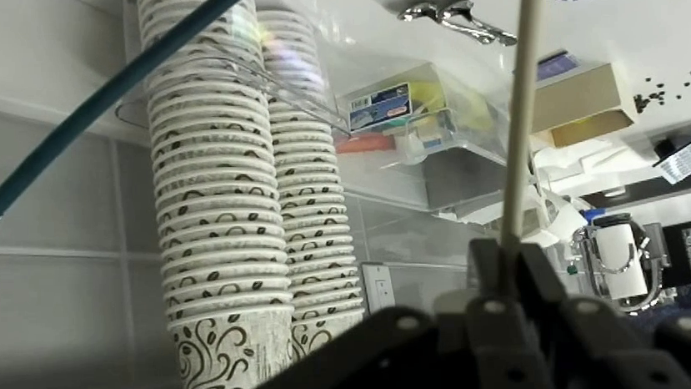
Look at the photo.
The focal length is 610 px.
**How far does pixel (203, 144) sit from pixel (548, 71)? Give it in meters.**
~0.519 m

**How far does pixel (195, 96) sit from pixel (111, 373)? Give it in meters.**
~0.213 m

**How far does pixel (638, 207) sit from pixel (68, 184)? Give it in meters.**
~2.111 m

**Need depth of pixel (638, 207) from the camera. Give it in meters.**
~2.153 m

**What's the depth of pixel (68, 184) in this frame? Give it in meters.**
~0.470 m

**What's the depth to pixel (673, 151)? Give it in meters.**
~1.127 m

